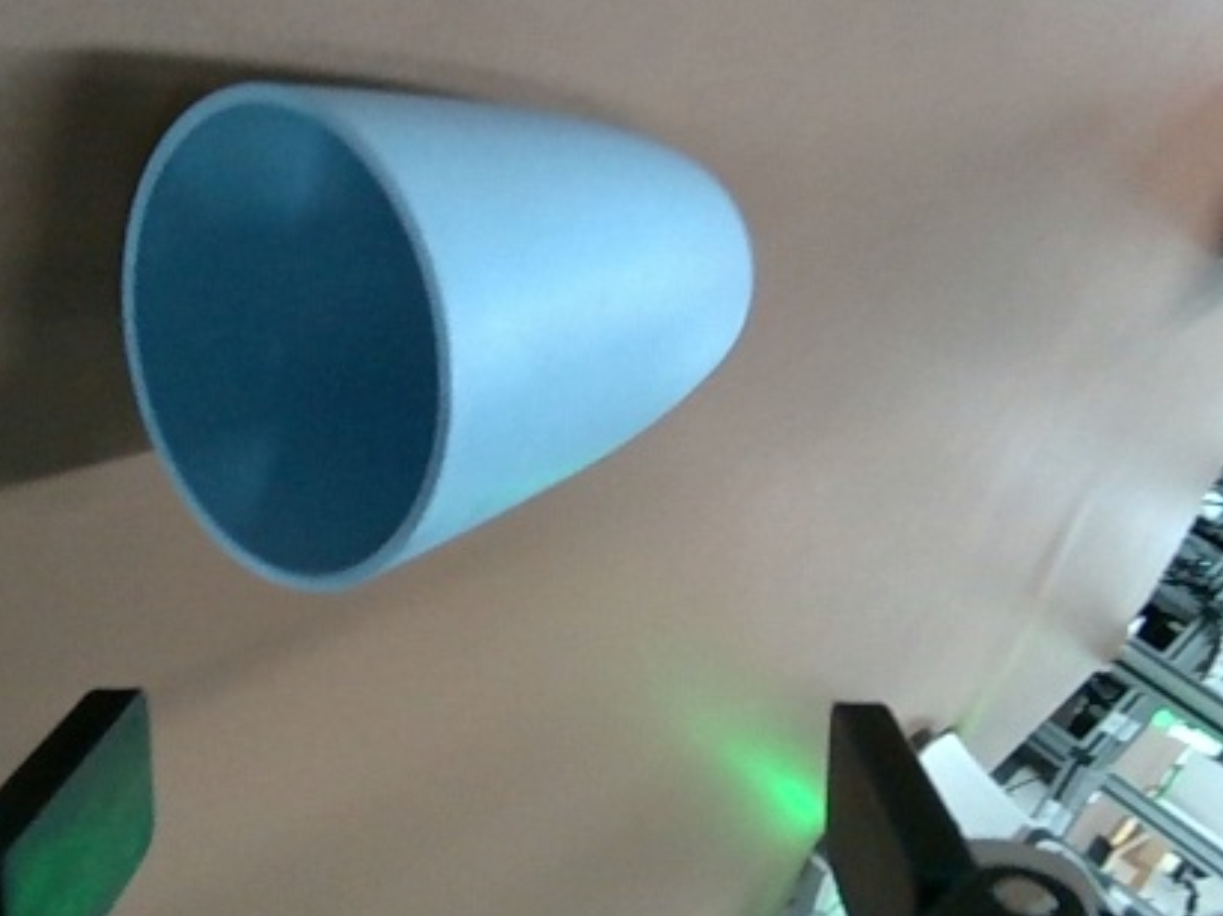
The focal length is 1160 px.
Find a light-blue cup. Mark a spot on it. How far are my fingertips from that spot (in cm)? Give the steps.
Where the fingertips would meet: pixel (490, 763), depth ≈ 16.4 cm
Light-blue cup: pixel (364, 298), depth ≈ 23.0 cm
Ahead = object depth - fingertip depth = 23.0 - 16.4 = 6.6 cm
Right of the fingertips ≈ -2.9 cm
Down from the fingertips ≈ -6.8 cm
Total distance = √(ahead² + right² + down²) = √(6.6² + (-2.9)² + (-6.8)²) = 9.9 cm
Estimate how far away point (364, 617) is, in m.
0.29
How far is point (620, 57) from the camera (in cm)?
25.7
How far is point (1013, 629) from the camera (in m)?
0.86
